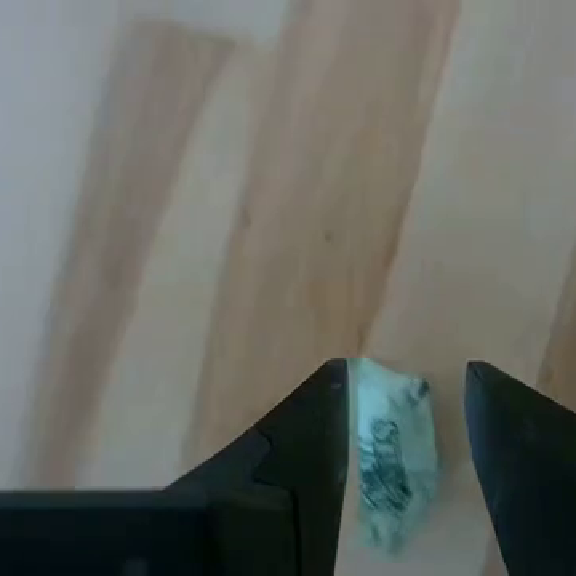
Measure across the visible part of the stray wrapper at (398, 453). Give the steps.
Actual size: about 1.9 cm
Edge pixels: (360, 457), (435, 451)
Apparent size = sqrt((435 - 360)^2 + (457 - 451)^2) = 75 px
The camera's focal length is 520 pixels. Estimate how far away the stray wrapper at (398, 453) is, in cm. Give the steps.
Depth = focal length * actual size / apparent size = 520 * 1.9 / 75 = 13.2 cm
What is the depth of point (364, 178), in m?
0.132
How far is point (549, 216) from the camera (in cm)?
12.9
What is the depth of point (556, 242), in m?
0.130
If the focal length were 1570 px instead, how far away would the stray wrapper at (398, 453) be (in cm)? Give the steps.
Depth = focal length * actual size / apparent size = 1570 * 1.9 / 75 = 39.8 cm
